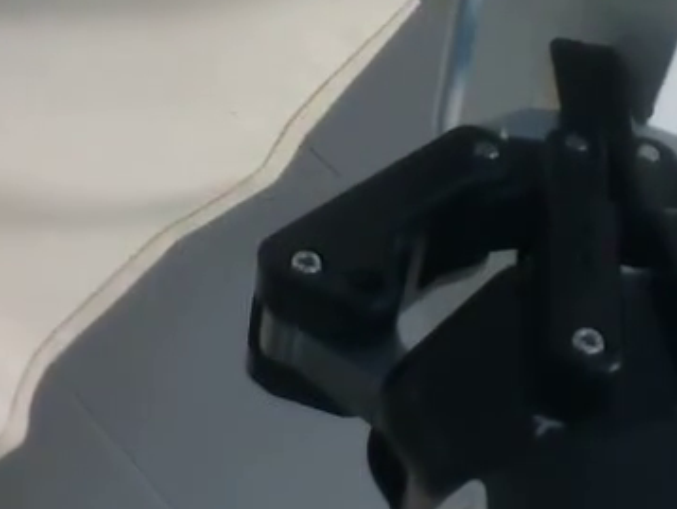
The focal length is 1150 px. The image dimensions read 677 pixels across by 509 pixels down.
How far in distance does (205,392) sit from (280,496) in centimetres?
15.0

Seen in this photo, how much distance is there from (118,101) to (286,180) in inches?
31.29

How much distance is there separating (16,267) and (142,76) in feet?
0.398

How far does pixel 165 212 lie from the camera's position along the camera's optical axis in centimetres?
66.2

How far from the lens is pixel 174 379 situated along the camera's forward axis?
132.7 centimetres

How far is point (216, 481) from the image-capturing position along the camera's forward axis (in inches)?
50.19

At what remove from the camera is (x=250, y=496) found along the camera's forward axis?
4.137ft

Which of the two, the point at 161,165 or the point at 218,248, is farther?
the point at 218,248

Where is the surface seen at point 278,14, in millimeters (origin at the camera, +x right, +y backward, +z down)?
(-31, -613, -127)

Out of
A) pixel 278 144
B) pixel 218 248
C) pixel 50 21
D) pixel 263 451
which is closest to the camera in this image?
pixel 50 21

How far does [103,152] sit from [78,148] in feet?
0.058

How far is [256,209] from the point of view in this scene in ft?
4.493

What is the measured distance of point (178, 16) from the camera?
22.16 inches

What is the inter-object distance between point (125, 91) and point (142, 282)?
2.701ft

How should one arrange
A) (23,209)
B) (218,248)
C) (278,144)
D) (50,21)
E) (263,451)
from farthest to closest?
(218,248) → (263,451) → (278,144) → (23,209) → (50,21)

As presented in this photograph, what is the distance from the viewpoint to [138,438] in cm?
131.3

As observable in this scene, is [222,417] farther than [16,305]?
Yes

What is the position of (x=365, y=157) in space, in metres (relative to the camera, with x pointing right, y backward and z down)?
(0.032, -1.359, -0.114)

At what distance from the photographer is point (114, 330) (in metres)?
1.366

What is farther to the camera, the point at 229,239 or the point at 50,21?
the point at 229,239

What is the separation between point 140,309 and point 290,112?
28.88 inches

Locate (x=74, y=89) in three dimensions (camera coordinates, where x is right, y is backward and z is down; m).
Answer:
(-0.122, -0.548, -0.077)

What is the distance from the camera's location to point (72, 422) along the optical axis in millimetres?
1339
